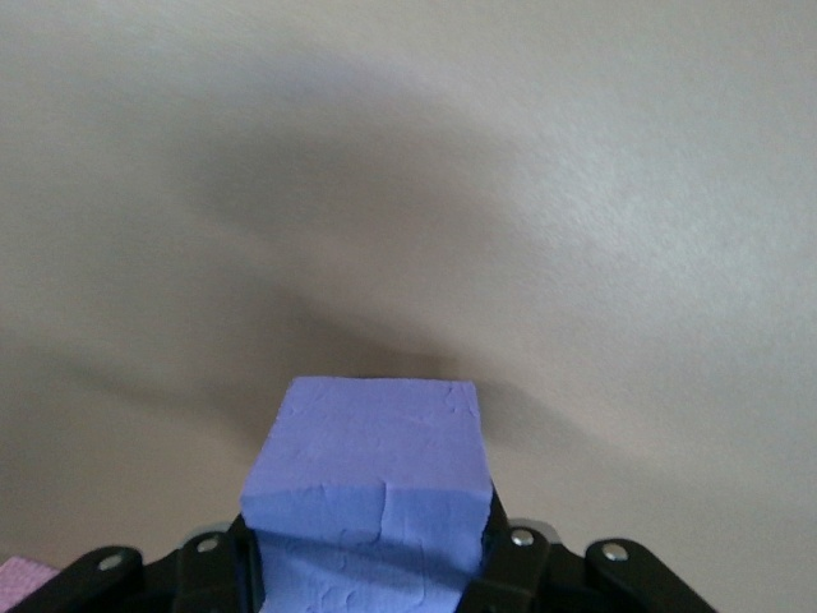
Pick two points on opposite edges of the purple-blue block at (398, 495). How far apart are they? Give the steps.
Real size: about 5.8 cm
Edges: (243, 492), (490, 498)
Apparent size = sqrt((490 - 243)^2 + (498 - 492)^2) = 247 px
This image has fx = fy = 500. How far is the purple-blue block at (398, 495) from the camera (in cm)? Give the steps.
Distance = focal length * real size / apparent size = 500 * 5.8 / 247 = 11.7 cm
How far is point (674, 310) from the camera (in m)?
0.176
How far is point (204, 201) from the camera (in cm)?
18.2
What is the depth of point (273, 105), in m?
0.171
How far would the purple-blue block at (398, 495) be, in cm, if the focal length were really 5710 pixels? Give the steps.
Distance = focal length * real size / apparent size = 5710 * 5.8 / 247 = 134.1 cm
